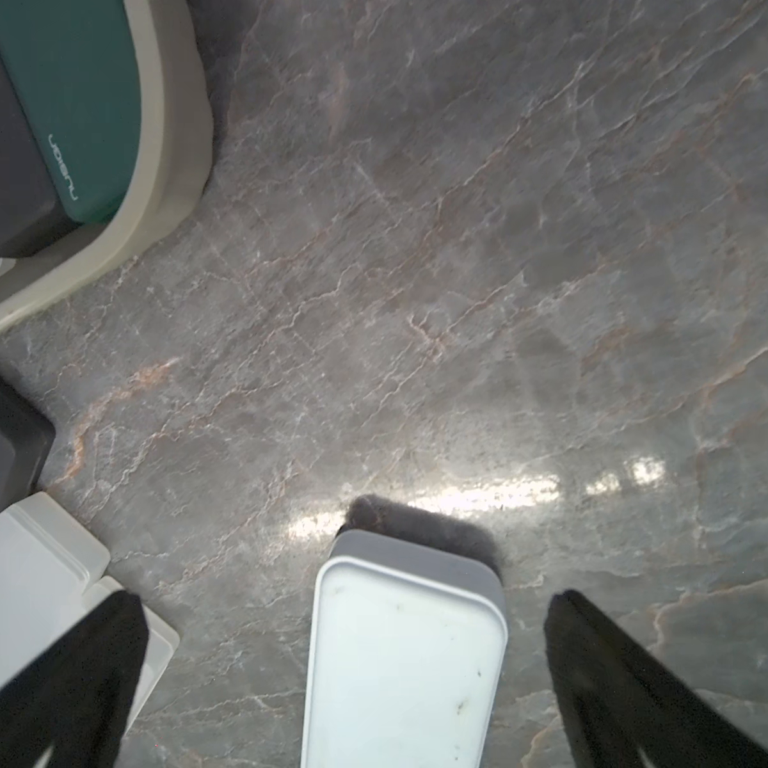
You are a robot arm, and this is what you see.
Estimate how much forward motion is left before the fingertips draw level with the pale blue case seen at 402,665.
About 61 millimetres.
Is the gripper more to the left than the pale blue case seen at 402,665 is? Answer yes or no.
yes
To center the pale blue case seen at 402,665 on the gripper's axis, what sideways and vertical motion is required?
Right by 29 millimetres, then down by 114 millimetres.
